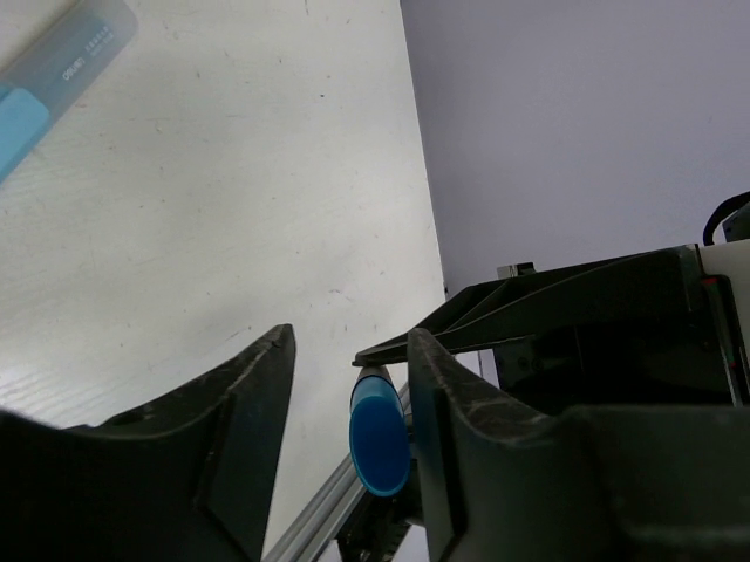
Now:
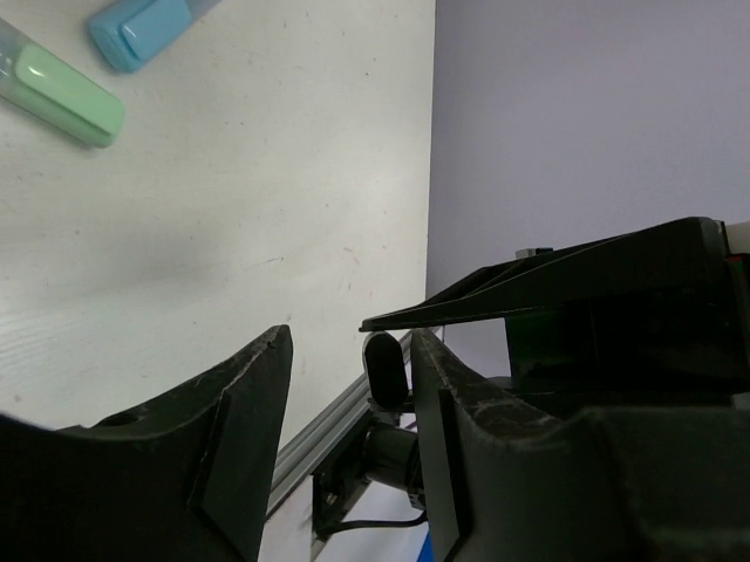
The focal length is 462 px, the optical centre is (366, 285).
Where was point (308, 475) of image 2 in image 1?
[332, 539]
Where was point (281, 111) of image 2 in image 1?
[214, 171]
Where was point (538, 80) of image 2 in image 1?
[531, 50]
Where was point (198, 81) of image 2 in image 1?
[92, 173]
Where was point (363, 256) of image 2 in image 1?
[358, 292]
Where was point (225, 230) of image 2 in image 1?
[166, 322]
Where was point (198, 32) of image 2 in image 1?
[79, 118]
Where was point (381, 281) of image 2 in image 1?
[386, 310]
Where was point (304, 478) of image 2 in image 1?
[326, 546]
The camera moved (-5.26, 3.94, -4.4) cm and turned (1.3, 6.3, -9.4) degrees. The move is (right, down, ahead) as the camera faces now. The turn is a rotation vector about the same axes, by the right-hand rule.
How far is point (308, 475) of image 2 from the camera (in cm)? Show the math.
In image 1: (332, 539)
Lens distortion: small
With the camera's turn undone = (332, 539) rotated by (-1.3, -6.3, 9.4) degrees = (236, 544)
Disparity in x = 236 - 308 = -72 px
Pixels from centre = 236 - 366 = -130 px
Depth = (focal length * move right - pixels from centre * move ahead) / disparity = (462 * (-5.26) - (-130) * (-4.4)) / (-72) = (-2430.12 - 572) / (-72) = -3002.12 / (-72) = 41.7 cm
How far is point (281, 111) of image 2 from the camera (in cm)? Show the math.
In image 1: (214, 171)
Lens distortion: small
With the camera's turn undone = (214, 171) rotated by (-1.3, -6.3, 9.4) degrees = (178, 149)
Disparity in x = 178 - 281 = -103 px
Pixels from centre = 178 - 366 = -188 px
Depth = (focal length * move right - pixels from centre * move ahead) / disparity = (462 * (-5.26) - (-188) * (-4.4)) / (-103) = (-2430.12 - 827.2) / (-103) = -3257.32 / (-103) = 31.6 cm
